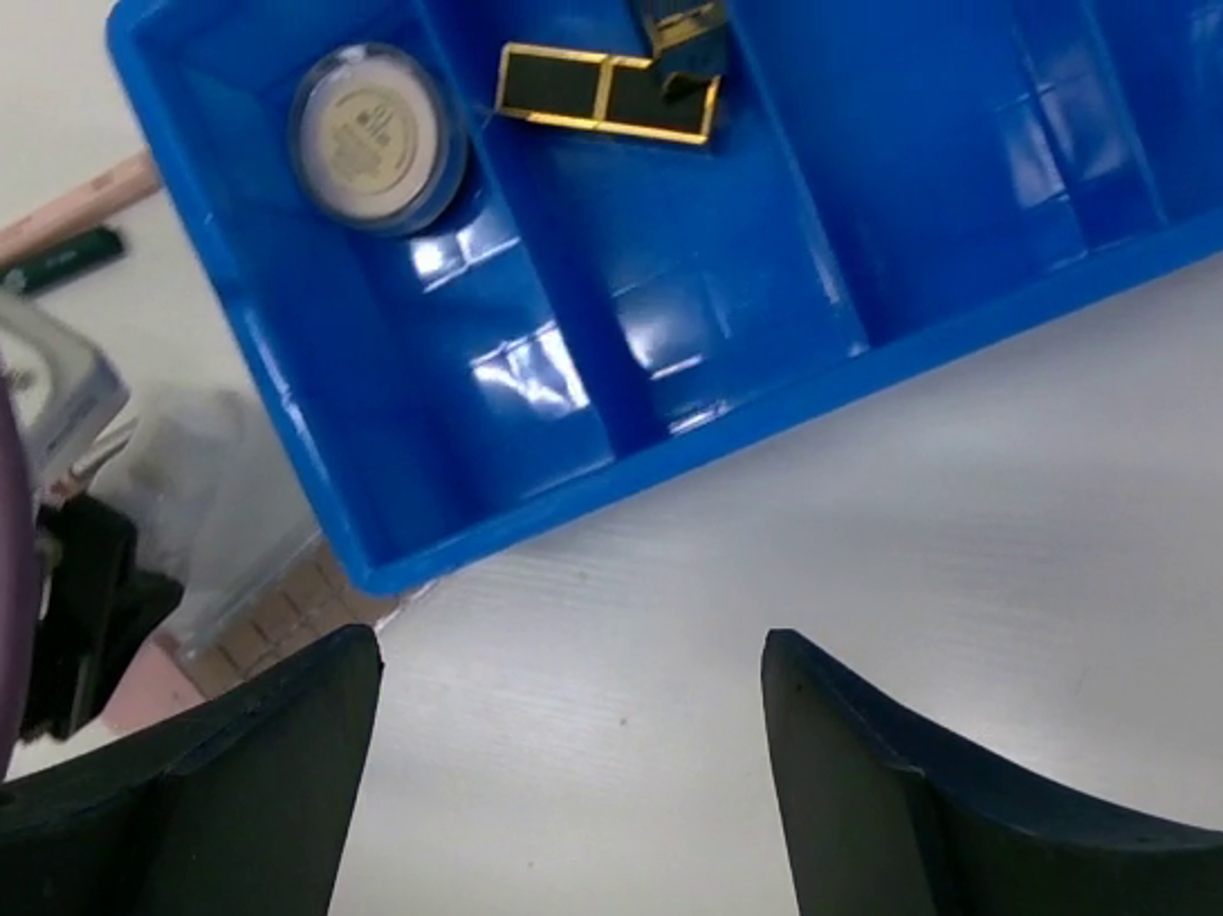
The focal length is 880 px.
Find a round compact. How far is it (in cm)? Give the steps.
Location: (380, 144)
Edges: (321, 61), (429, 224)
Span in pixels = √((429 − 321)² + (224 − 61)²) = 196 px
Physical span ≈ 6.5 cm
Depth = focal length × physical span ÷ span in pixels = 880 × 6.5 ÷ 196 = 29.2 cm
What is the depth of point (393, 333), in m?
0.346
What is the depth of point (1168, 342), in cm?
29.0
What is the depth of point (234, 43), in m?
0.283
